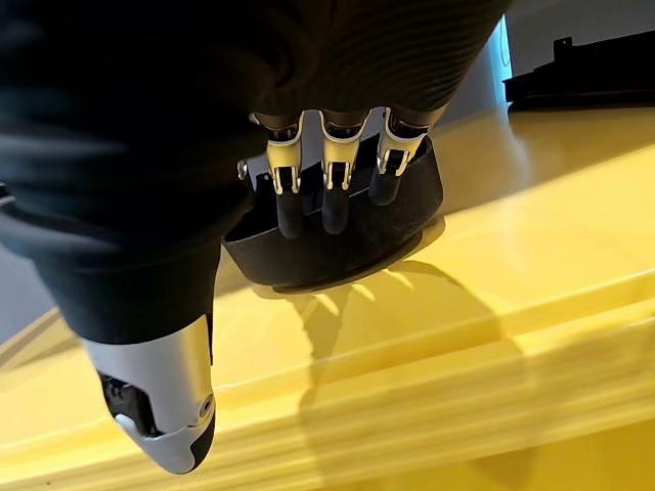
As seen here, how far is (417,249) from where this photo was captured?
18.7 cm

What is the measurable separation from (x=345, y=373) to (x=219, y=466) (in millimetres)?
58

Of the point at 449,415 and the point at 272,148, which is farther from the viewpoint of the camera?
the point at 272,148

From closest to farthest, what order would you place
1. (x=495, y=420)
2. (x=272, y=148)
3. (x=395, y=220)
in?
(x=495, y=420) < (x=272, y=148) < (x=395, y=220)

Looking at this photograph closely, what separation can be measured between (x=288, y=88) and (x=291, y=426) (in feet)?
0.331

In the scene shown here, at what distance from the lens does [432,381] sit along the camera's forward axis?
0.100m

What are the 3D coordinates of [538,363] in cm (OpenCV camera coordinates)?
(6.7, 3.0, 9.6)

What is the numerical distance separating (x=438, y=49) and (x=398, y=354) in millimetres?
91

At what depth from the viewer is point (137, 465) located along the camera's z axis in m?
0.124

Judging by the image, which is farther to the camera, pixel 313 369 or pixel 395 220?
pixel 395 220

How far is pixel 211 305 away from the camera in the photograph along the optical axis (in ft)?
0.242

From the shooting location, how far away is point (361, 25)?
0.198ft

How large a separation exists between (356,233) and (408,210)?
0.033 meters

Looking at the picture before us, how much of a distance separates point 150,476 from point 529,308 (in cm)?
14.9

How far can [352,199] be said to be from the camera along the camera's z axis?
0.181m

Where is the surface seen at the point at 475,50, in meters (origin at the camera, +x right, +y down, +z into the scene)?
(0.037, -0.048, 0.074)

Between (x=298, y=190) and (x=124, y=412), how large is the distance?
0.122 metres

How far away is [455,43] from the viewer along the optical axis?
0.068m

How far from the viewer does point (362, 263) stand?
0.191m

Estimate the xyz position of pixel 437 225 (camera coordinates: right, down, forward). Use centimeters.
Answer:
(8.0, -2.3, 20.7)

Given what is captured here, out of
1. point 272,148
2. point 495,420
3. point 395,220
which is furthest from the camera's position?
point 395,220

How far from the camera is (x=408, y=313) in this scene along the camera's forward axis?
0.132 m
